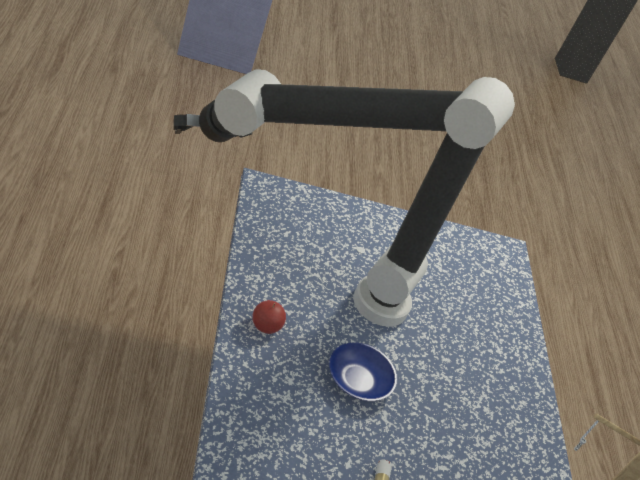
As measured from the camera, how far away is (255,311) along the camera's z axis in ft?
5.696

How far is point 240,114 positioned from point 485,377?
74.5 cm

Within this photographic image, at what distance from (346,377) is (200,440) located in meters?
0.332

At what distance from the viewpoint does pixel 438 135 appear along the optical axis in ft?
11.874

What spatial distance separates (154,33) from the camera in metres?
3.522

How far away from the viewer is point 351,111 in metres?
1.601

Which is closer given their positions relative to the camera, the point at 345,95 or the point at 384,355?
the point at 345,95

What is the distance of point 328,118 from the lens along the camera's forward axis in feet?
5.322

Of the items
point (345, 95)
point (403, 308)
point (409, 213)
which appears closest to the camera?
point (345, 95)

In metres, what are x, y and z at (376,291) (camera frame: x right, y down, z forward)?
(0.116, 0.106, 1.831)

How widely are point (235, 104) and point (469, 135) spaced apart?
432 mm

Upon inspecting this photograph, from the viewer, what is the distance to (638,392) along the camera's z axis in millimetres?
2896

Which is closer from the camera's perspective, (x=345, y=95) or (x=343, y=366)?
(x=345, y=95)

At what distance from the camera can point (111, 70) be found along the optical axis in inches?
128.58

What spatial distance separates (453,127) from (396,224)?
597mm

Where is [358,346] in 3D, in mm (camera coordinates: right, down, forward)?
(77, 213, 1778)

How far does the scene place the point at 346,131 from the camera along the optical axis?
3443mm

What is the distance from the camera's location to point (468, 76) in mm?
4041

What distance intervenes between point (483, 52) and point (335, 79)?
94.2cm

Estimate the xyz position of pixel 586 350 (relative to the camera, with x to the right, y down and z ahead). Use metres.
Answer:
(0.887, 0.368, 2.964)

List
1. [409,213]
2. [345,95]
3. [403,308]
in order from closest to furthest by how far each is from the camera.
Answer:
[345,95] < [409,213] < [403,308]

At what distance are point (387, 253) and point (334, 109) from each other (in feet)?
1.166

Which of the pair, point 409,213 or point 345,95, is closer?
point 345,95
